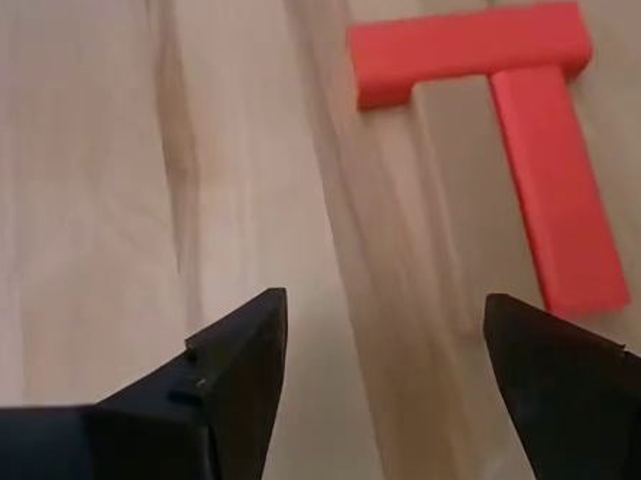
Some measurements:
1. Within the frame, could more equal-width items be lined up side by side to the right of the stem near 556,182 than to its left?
no
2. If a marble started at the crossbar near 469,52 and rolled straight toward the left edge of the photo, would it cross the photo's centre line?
yes
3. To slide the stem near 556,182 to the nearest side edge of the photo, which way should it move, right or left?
right
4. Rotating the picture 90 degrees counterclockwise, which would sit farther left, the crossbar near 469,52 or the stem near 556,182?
the crossbar
